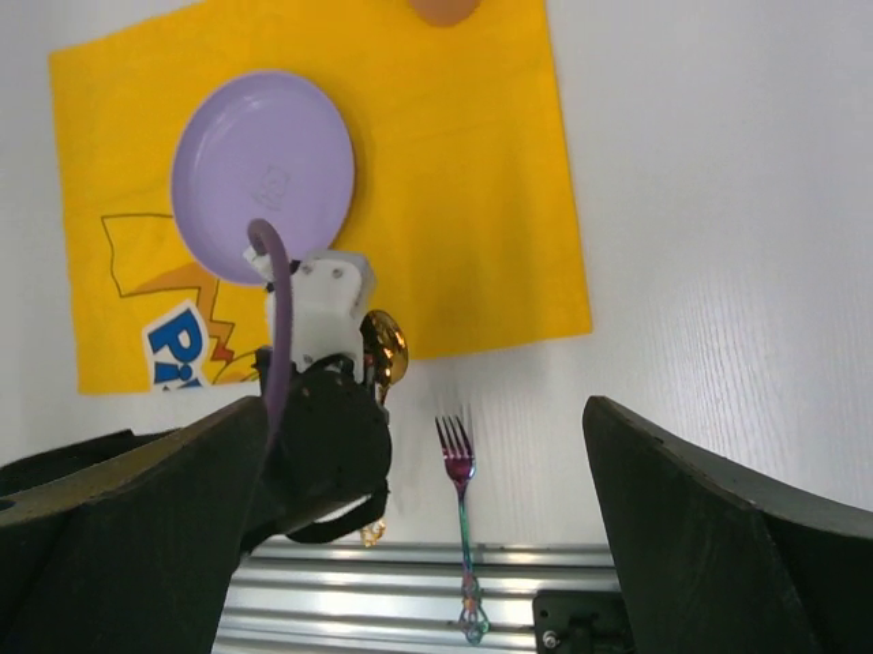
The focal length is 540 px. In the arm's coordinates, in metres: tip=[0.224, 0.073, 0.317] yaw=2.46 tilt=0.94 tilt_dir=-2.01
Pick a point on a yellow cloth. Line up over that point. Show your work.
Yellow cloth: pixel (461, 218)
Going straight down, the gripper lands at: (540, 366)
Error right in the picture ~ -0.067 m
Error up in the picture ~ 0.127 m
Picture right, in the arm's axes = (cos(yaw), sin(yaw)) = (cos(2.46), sin(2.46)) = (-0.777, 0.630)
Picture up, in the arm's axes = (-sin(yaw), cos(yaw)) = (-0.630, -0.777)
Move = error right * picture right + error up * picture up = -0.067 * (-0.777, 0.630) + 0.127 * (-0.630, -0.777) = (-0.028, -0.141) m
New position = tip + move = (0.224, 0.073) + (-0.028, -0.141) = (0.196, -0.068) m
Length of the move = sqrt((-0.028)**2 + (-0.141)**2) = 0.144 m
Lined up before the move (within 0.02 m)? 0.144 >= 0.02, so no
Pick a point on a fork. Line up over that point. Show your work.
Fork: pixel (459, 457)
Going straight down, the gripper lands at: (540, 366)
Error right in the picture ~ -0.070 m
Error up in the picture ~ -0.080 m
Picture right, in the arm's axes = (cos(yaw), sin(yaw)) = (cos(2.46), sin(2.46)) = (-0.777, 0.630)
Picture up, in the arm's axes = (-sin(yaw), cos(yaw)) = (-0.630, -0.777)
Move = error right * picture right + error up * picture up = -0.070 * (-0.777, 0.630) + (-0.080) * (-0.630, -0.777) = (0.105, 0.018) m
New position = tip + move = (0.224, 0.073) + (0.105, 0.018) = (0.329, 0.091) m
Length of the move = sqrt(0.105**2 + 0.018**2) = 0.107 m
Lined up before the move (within 0.02 m)? 0.107 >= 0.02, so no
